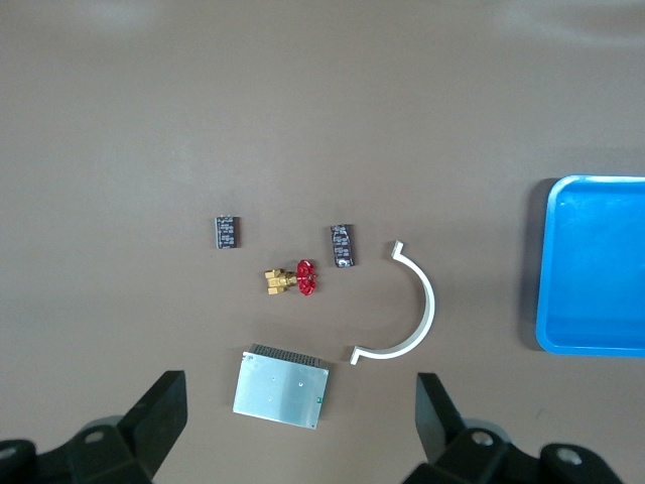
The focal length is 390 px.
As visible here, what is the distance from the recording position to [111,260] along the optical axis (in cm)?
59.9

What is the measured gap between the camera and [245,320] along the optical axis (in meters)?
0.606

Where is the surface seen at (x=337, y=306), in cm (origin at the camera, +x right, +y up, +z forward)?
(1.7, -9.2, 60.1)

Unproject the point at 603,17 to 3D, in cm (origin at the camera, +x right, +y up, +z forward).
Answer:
(39.3, 32.4, 55.1)

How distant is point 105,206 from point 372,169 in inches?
16.07

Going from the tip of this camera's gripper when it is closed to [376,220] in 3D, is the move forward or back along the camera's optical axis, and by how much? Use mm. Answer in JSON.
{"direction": "forward", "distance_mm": 422}

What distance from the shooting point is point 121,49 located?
566mm

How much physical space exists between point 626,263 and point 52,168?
879mm

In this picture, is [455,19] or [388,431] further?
[388,431]

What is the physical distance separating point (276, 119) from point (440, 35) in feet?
0.869

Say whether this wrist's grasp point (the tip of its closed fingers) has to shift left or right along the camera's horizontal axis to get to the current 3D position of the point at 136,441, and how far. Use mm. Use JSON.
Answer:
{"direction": "left", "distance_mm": 45}

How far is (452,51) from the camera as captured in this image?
1.834 feet

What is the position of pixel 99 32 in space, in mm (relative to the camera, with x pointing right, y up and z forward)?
(-330, 312, 565)

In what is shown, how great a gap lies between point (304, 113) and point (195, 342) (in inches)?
15.31

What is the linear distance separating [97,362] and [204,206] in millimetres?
305

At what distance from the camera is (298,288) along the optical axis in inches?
23.62

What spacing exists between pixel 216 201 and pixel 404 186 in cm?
28.3

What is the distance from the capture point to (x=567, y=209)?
0.578 meters

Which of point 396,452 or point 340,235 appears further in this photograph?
point 396,452

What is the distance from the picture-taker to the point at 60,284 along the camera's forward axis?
604 mm

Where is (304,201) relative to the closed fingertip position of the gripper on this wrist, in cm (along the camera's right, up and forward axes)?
(-2.1, 13.0, 42.1)

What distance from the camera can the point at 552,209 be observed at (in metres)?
0.548

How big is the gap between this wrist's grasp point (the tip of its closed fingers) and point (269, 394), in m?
0.452

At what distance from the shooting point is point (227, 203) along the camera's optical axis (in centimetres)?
58.8

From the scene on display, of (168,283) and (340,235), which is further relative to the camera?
(168,283)
